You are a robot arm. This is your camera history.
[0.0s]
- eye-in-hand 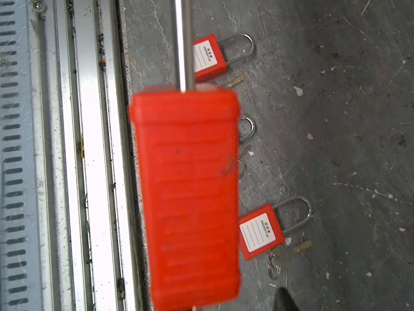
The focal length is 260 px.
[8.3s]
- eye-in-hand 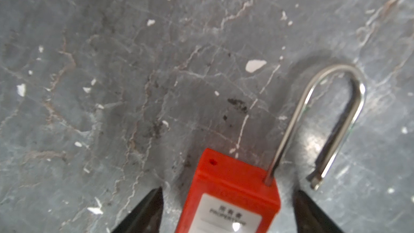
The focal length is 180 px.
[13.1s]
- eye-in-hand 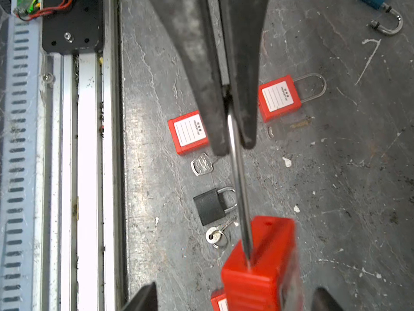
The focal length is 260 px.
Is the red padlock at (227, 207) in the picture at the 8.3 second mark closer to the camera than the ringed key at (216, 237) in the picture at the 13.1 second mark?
yes
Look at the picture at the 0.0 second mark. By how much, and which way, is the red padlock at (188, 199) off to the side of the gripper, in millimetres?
left by 9
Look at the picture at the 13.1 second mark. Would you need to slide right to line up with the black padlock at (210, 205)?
no
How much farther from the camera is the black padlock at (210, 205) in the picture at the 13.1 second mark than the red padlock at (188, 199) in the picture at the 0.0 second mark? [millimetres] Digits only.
237
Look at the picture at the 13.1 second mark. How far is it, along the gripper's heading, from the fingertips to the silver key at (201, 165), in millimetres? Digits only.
207
